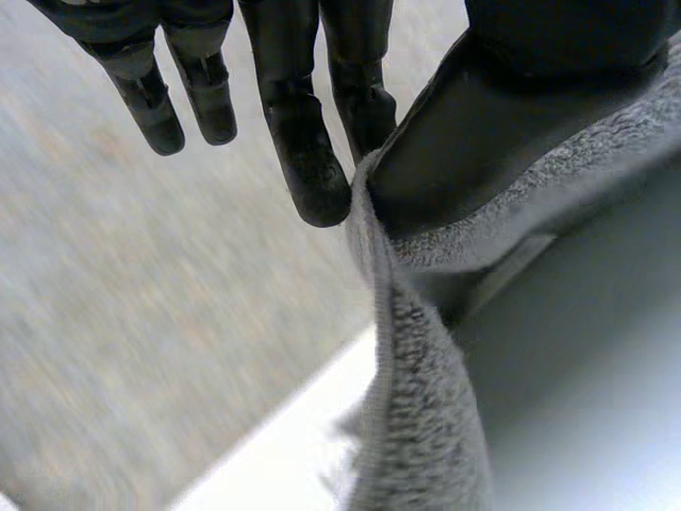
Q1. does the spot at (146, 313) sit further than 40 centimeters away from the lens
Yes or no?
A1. yes

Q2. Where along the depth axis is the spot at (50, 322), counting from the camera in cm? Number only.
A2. 48.9

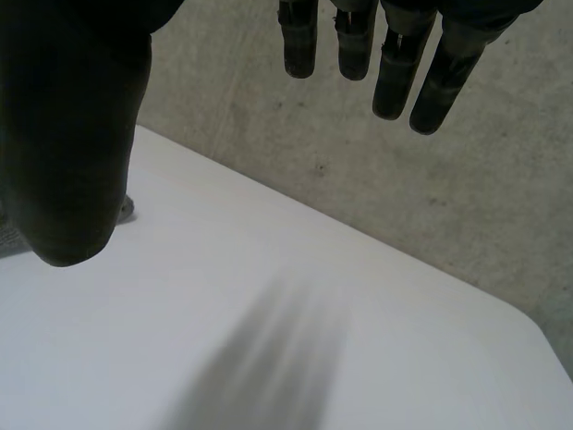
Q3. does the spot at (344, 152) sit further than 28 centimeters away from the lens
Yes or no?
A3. yes

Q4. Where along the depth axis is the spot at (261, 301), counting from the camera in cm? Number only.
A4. 42.0

